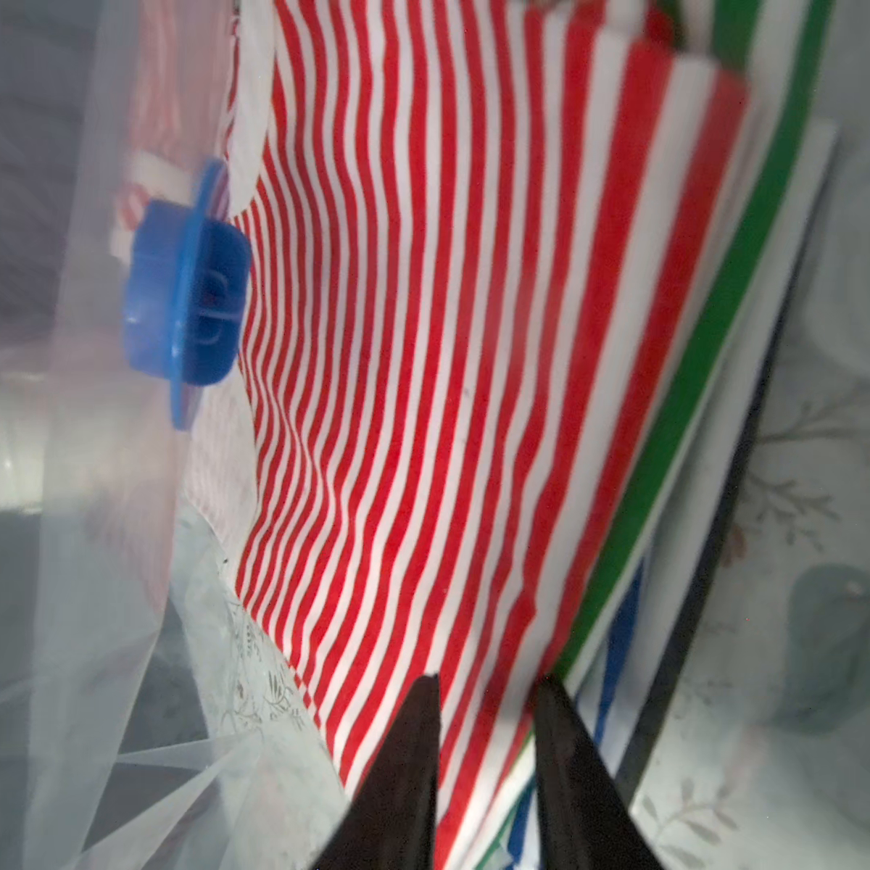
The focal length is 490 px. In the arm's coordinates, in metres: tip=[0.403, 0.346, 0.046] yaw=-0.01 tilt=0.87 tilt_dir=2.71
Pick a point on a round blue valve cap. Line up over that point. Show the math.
Round blue valve cap: pixel (184, 294)
Spot straight below the gripper: (516, 690)
Gap right in the image: about -0.043 m
Gap up in the image: about 0.074 m
Image right, in the arm's axes = (cos(yaw), sin(yaw)) = (cos(-0.01), sin(-0.01)) = (1.000, -0.010)
Image up, in the arm's axes = (-sin(yaw), cos(yaw)) = (0.010, 1.000)
Move = gap right * image right + gap up * image up = -0.043 * (1.000, -0.010) + 0.074 * (0.010, 1.000) = (-0.042, 0.074) m
Goal = tip + move = (0.403, 0.346) + (-0.042, 0.074) = (0.361, 0.420) m
Distance to move = sqrt((-0.042)^2 + 0.074^2) = 0.085 m
Lined up before moving (within 0.02 m)? 0.085 >= 0.02, so no
